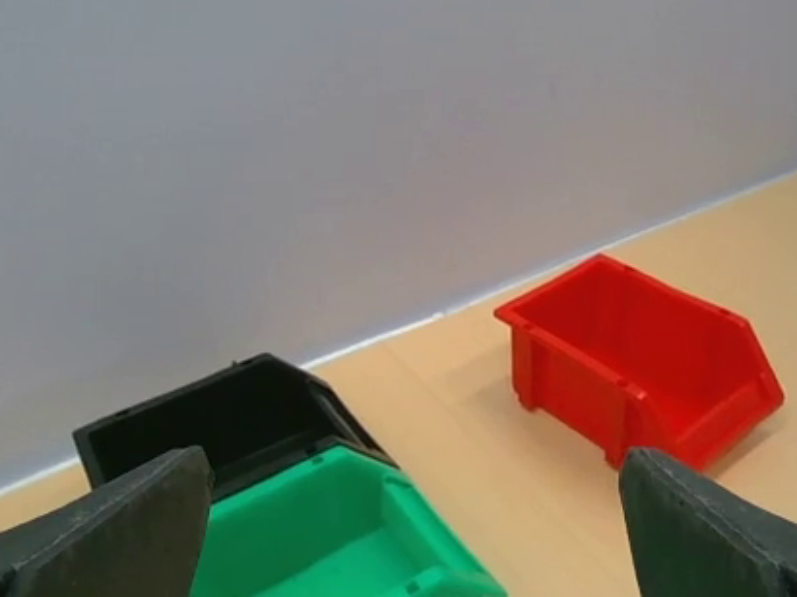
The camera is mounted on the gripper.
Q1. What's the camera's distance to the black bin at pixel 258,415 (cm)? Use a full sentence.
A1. Relative to the camera, the black bin at pixel 258,415 sits at a depth of 56.0 centimetres.

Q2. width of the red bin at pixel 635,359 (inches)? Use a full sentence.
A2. For the red bin at pixel 635,359, the width is 5.2 inches.

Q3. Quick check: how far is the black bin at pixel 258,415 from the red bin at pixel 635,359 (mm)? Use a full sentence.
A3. distance from the black bin at pixel 258,415 to the red bin at pixel 635,359 is roughly 304 millimetres

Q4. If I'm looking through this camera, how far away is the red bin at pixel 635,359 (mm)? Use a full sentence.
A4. In this image, the depth of the red bin at pixel 635,359 is roughly 625 millimetres.

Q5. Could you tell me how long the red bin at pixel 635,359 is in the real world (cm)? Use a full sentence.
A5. The estimate for the length of the red bin at pixel 635,359 is 19.7 centimetres.

